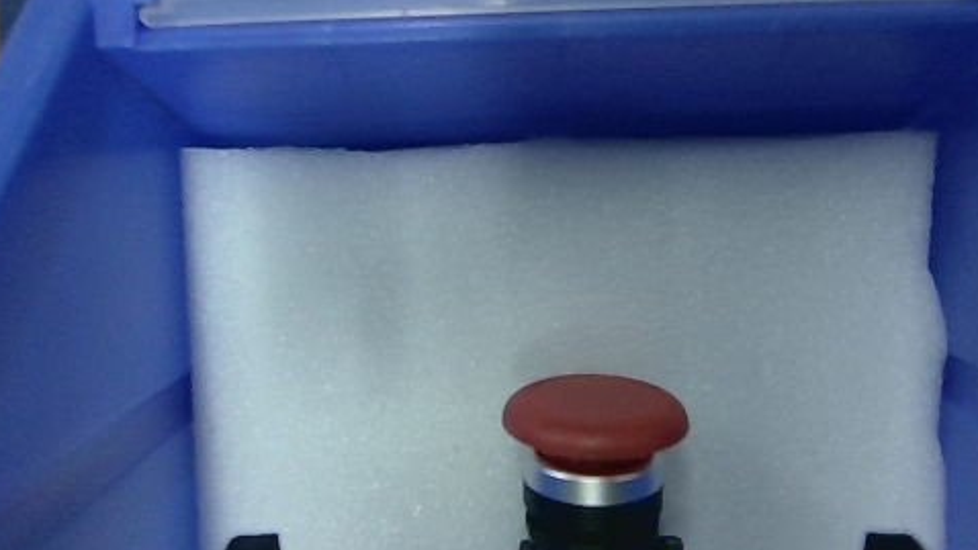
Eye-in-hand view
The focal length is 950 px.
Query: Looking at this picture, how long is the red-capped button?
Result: 1.5 inches
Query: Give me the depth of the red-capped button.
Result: 7.7 inches
